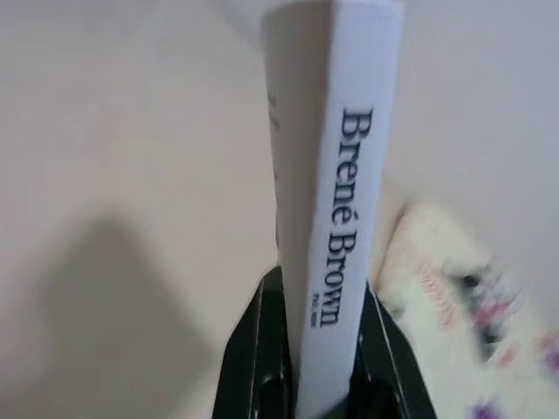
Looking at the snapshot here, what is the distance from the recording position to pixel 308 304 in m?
0.06

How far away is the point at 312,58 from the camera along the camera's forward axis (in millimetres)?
53

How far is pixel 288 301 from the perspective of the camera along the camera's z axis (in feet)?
0.21

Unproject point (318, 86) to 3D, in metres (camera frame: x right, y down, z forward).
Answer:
(0.006, -0.018, 0.053)

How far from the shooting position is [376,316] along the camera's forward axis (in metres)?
0.07

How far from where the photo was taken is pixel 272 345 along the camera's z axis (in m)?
0.07

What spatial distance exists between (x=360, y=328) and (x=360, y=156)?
0.112ft

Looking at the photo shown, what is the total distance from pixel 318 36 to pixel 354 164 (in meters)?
0.02

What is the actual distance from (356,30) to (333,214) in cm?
2.7

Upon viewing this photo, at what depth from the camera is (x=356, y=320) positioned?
0.06 meters

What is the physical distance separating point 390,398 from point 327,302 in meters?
0.02

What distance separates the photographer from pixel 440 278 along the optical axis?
69.8 centimetres

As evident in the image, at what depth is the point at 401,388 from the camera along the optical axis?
0.06m

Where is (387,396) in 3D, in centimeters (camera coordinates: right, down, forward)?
(1.8, 3.2, 6.1)

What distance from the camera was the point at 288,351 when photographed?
2.64 inches

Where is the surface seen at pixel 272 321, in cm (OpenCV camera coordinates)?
(-0.2, 2.3, 7.1)

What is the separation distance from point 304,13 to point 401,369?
61 mm
